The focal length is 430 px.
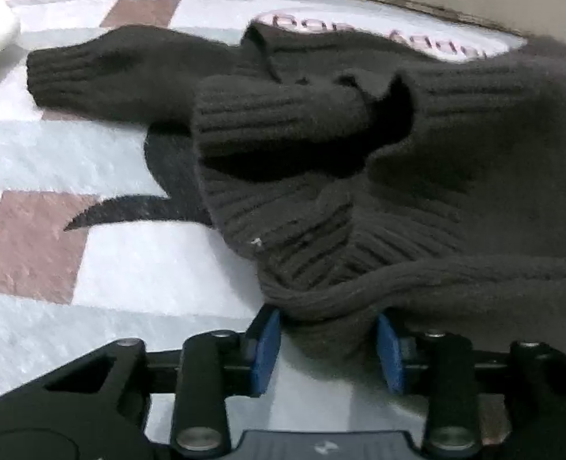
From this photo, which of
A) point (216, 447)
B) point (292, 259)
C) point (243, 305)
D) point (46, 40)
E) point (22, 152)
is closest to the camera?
point (216, 447)

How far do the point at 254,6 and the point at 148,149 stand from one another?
21.8 centimetres

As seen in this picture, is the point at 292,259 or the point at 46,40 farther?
the point at 46,40

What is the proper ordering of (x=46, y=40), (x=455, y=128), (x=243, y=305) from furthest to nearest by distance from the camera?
(x=46, y=40)
(x=243, y=305)
(x=455, y=128)

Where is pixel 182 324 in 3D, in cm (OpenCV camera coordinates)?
(-4.6, 4.3, 18.9)

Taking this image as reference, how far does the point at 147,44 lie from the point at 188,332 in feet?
0.574

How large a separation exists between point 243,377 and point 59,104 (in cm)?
24.7

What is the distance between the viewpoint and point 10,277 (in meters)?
0.189

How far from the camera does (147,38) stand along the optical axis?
0.245 meters

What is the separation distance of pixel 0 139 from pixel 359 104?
238 mm

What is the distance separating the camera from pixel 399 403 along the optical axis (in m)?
0.172

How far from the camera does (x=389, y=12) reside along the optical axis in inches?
16.14

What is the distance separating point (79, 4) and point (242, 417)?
41.2cm

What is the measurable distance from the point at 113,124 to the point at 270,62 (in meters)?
0.109

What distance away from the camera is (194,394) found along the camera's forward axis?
7.7 cm

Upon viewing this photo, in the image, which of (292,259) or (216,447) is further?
(292,259)

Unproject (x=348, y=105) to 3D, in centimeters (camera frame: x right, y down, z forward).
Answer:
(2.5, -4.8, 15.9)

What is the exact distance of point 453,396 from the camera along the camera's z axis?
7.1 centimetres

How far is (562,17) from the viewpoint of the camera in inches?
16.34

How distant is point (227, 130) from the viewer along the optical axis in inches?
6.61

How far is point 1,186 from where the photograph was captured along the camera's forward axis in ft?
0.725

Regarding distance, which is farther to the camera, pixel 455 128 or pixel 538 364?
pixel 455 128

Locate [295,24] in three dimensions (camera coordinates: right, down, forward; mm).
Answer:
(8, -188, 364)
